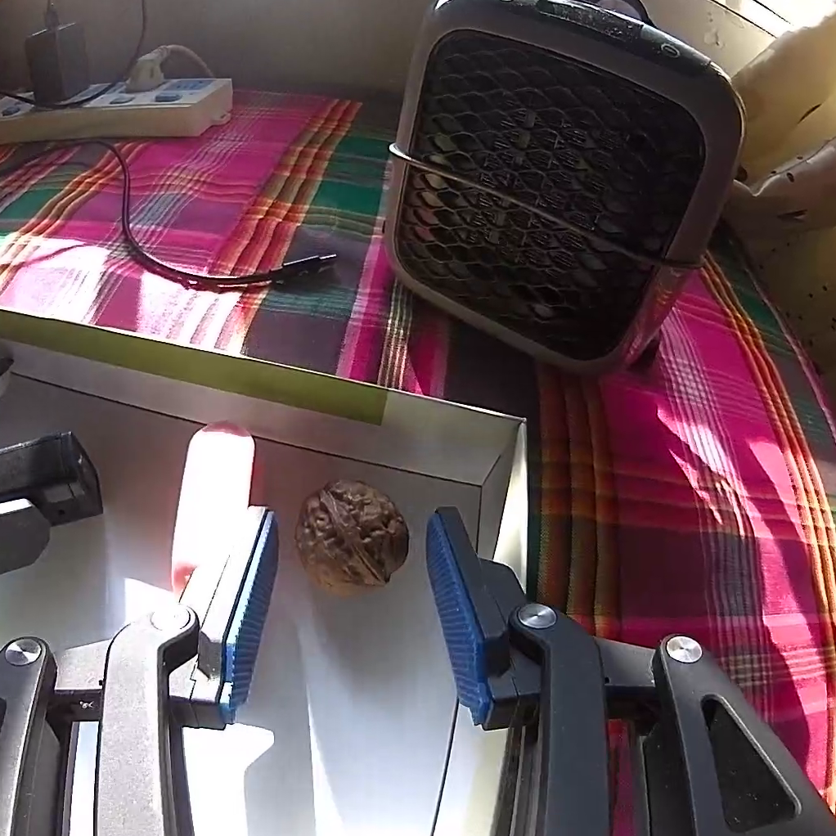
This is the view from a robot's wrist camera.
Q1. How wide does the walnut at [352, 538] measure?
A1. about 2.7 cm

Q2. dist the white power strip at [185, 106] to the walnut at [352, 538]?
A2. about 31.9 cm

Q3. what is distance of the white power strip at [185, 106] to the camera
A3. about 29.8 cm

